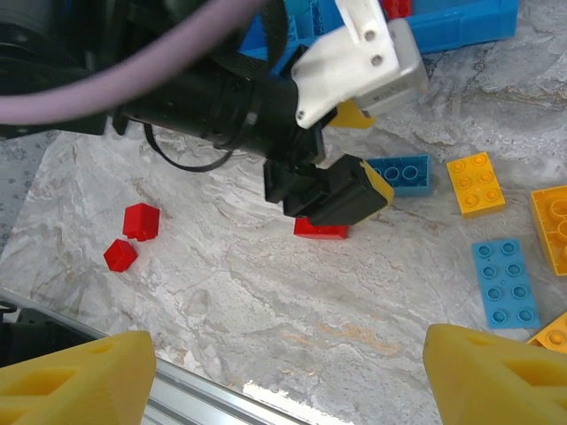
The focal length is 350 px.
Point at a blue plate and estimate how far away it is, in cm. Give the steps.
Pixel: (505, 283)
Endpoints: (495, 241), (514, 328)
Size in pixels = √((514 - 495)² + (328 - 241)²) = 89 px
True size ≈ 6.3 cm
Depth = focal length · true size / size in pixels = 350 · 6.3 / 89 = 24.8 cm
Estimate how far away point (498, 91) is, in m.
0.31
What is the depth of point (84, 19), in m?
0.16
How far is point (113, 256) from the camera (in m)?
0.46
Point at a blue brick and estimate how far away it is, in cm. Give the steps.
Pixel: (403, 173)
Endpoints: (398, 157), (401, 196)
Size in pixels = √((401 - 398)² + (196 - 157)²) = 39 px
True size ≈ 3.6 cm
Depth = focal length · true size / size in pixels = 350 · 3.6 / 39 = 32.3 cm
